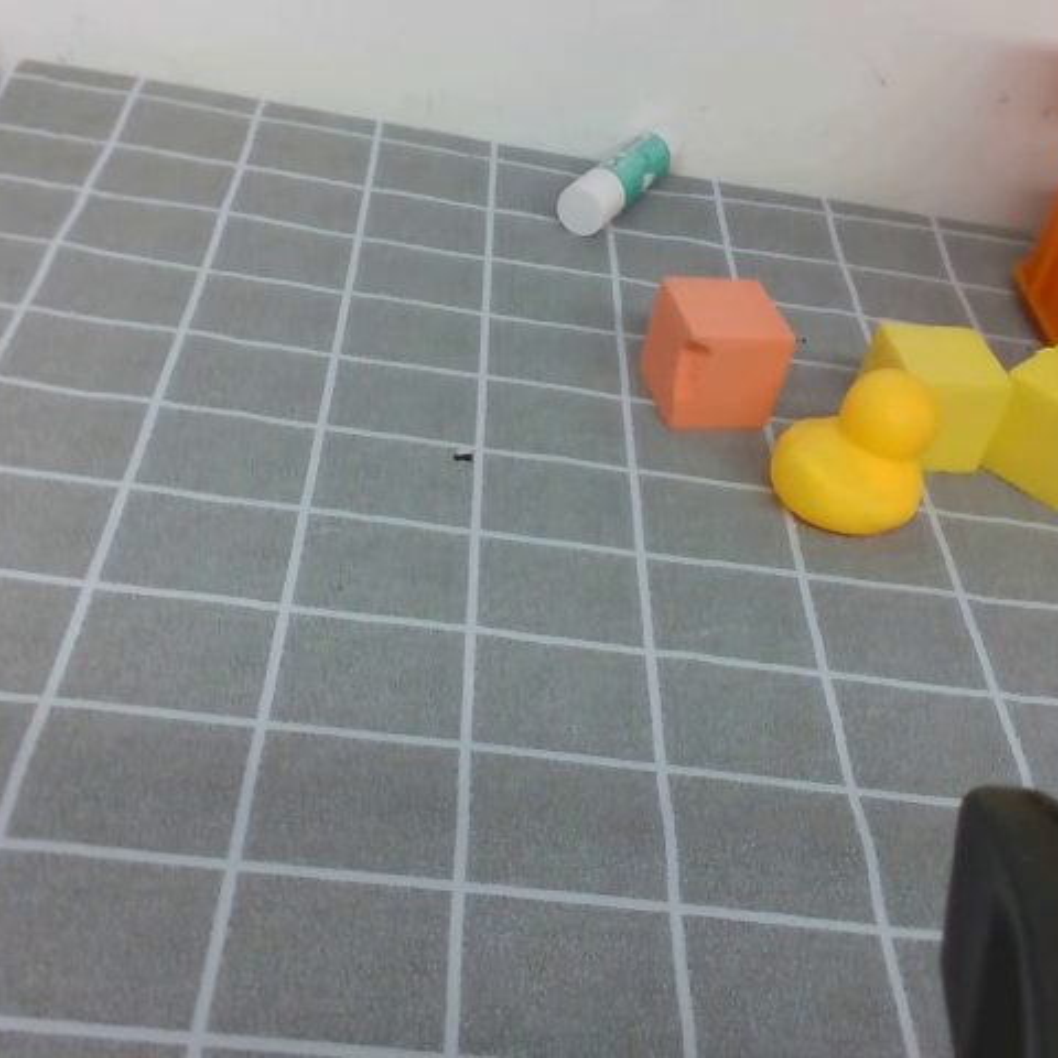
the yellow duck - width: 0.04 meters
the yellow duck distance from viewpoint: 0.42 meters
